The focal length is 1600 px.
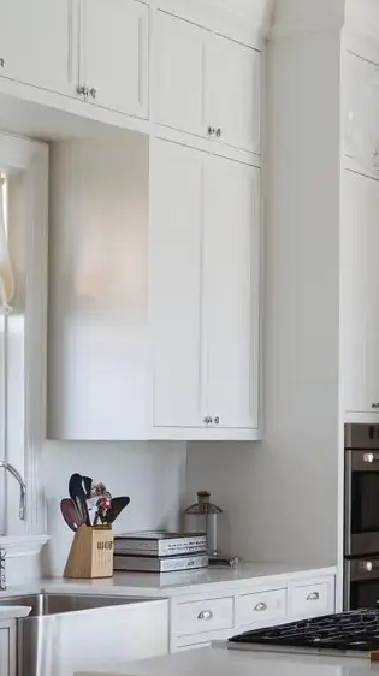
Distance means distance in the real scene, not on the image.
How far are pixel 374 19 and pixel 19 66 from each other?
6.05 feet

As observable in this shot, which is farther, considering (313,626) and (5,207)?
(5,207)

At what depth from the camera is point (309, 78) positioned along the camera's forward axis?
19.9 ft

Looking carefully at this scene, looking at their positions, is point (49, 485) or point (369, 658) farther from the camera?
point (49, 485)

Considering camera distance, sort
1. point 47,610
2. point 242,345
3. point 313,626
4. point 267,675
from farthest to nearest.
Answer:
point 242,345
point 47,610
point 313,626
point 267,675

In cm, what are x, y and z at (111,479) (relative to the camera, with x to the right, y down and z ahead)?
(-29, 52, 586)

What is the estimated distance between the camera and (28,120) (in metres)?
5.21

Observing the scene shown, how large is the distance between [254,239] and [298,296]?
269mm

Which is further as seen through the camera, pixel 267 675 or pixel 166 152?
pixel 166 152

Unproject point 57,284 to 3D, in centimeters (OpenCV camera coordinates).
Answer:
(-46, -18, 561)

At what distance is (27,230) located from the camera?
18.1 feet

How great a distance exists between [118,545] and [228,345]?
0.86 metres

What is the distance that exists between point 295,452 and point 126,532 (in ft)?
2.30

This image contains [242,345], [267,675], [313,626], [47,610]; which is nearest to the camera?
[267,675]

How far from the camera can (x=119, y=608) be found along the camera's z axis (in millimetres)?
4749

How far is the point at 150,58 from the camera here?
18.0 feet

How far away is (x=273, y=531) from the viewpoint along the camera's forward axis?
6036 millimetres

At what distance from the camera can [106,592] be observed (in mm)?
4969

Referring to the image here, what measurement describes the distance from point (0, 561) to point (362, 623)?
1.57 m

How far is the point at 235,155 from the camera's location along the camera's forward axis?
19.6 ft

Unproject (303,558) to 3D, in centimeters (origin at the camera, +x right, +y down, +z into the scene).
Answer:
(43, 82, 596)

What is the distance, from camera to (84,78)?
202 inches

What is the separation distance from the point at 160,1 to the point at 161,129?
425mm
